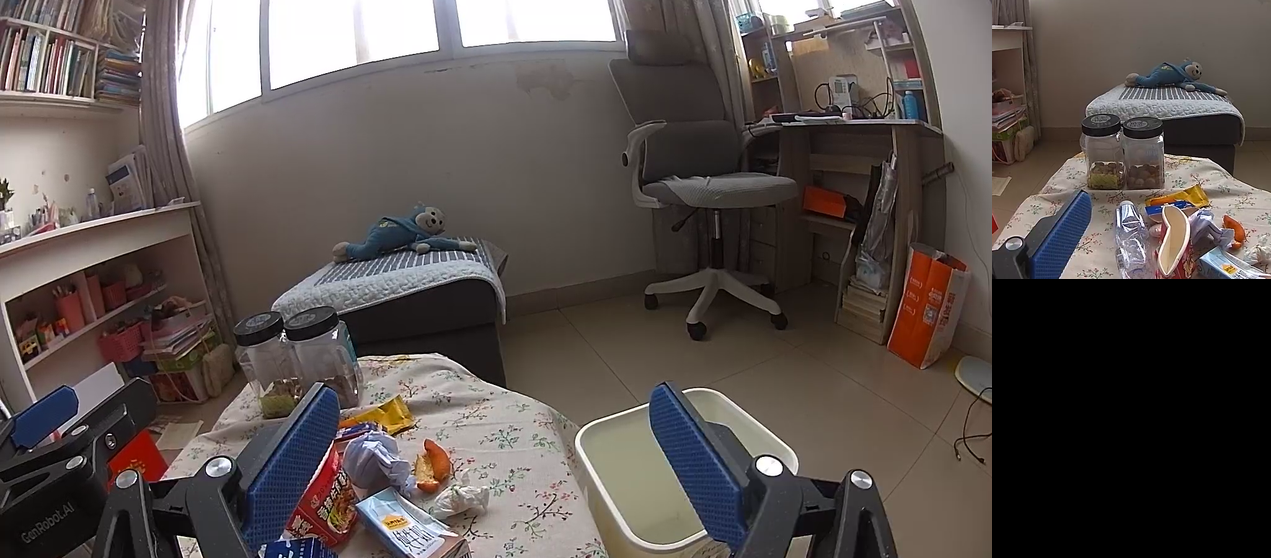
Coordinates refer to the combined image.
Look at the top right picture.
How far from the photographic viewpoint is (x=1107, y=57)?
138.8cm

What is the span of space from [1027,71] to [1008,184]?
68.6 cm

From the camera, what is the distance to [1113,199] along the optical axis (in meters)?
0.547

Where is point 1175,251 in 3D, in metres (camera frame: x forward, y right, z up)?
(0.294, 0.051, -0.145)

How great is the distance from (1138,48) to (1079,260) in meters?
1.209

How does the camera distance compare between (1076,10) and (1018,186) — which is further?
(1076,10)

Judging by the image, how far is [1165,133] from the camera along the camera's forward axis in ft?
2.777

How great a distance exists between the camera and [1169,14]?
1253 millimetres

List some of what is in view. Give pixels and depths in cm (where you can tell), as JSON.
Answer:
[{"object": "crushed clear plastic bottle", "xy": [1130, 242]}, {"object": "yellow wrapper", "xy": [1184, 195]}, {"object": "light-blue drink carton", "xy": [1237, 274], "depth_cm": 29.7}, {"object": "squashed red snack cup", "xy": [1174, 252], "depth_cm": 29.2}, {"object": "orange peel", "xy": [1234, 228]}, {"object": "crumpled tissue", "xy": [1260, 254], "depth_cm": 33.1}]

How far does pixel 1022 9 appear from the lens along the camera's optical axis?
122.2 cm

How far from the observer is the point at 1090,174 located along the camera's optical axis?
58.9 cm

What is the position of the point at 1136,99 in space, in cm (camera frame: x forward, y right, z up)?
(92.3, 1.7, 15.2)

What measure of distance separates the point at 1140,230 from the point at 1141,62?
3.746 feet

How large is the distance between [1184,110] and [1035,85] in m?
1.054

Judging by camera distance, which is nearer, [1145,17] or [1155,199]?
[1155,199]

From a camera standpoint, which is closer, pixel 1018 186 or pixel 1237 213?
pixel 1237 213

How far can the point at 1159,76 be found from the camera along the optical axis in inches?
43.17

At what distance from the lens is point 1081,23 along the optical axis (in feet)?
4.362
